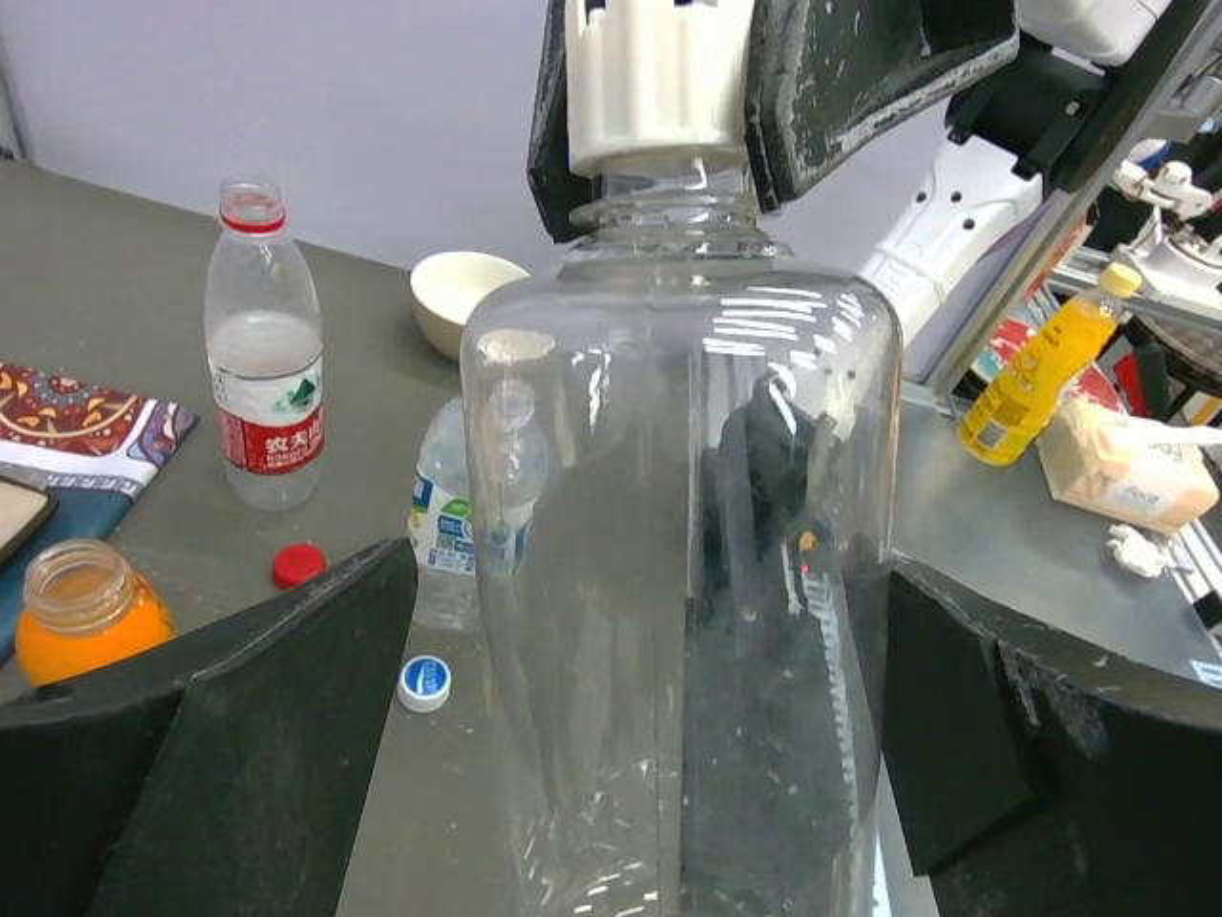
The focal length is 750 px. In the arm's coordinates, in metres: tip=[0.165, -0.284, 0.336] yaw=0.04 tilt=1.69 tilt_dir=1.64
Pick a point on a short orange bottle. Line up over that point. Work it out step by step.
Short orange bottle: at (90, 612)
Spot straight below the gripper: (625, 555)
Gap right in the picture ≈ -0.197 m
Gap up in the picture ≈ 0.095 m (as if seen from straight overhead; perspective puts the point's pixel below the landing spot)
Picture right, in the arm's axes = (cos(yaw), sin(yaw)) = (cos(0.04), sin(0.04)) = (0.999, 0.040)
Picture up, in the arm's axes = (-sin(yaw), cos(yaw)) = (-0.040, 0.999)
Move = gap right · picture right + gap up · picture up = -0.197 · (0.999, 0.040) + 0.095 · (-0.040, 0.999) = (-0.201, 0.087) m
Goal = tip + move = (0.165, -0.284) + (-0.201, 0.087) = (-0.036, -0.197) m
Distance to move = √((-0.201)² + 0.087²) = 0.219 m
Already lined up (within 0.02 m)? 0.219 ≥ 0.02, so no
